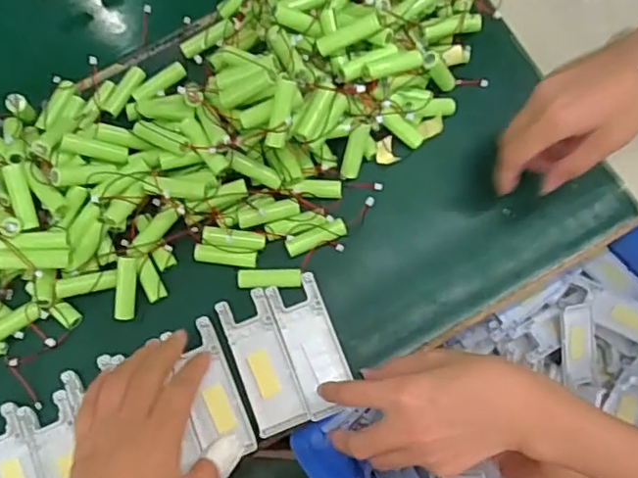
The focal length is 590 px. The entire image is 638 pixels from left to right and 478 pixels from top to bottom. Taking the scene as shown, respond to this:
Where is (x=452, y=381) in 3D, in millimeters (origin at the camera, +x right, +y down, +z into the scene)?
(83, 88, 365)

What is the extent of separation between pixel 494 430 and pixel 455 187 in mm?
205

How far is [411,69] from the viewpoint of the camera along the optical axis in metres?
0.45

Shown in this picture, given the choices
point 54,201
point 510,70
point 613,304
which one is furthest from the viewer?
point 613,304

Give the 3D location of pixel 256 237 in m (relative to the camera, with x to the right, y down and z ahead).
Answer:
(-0.050, -0.001, 0.465)

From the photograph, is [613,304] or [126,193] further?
[613,304]

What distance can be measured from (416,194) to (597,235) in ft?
0.49

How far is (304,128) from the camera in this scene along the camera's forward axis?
44.5cm

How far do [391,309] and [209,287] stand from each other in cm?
14.5

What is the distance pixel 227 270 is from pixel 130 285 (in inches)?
2.99

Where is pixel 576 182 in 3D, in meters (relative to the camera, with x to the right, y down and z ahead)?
(0.214, -0.047, 0.490)

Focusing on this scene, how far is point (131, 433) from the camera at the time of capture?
0.35 m

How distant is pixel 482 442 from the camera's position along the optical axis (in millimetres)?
358

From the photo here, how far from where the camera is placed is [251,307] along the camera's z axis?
0.46 meters

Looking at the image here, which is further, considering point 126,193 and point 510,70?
point 510,70

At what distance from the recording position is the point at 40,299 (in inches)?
17.54

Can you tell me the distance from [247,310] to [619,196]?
0.32m

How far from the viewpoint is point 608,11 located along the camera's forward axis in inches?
21.11

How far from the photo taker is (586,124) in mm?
376

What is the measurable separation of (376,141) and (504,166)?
0.11 m

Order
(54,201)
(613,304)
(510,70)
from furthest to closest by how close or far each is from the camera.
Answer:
1. (613,304)
2. (510,70)
3. (54,201)

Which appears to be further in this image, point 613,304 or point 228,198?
point 613,304

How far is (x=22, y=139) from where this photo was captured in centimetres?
46.2
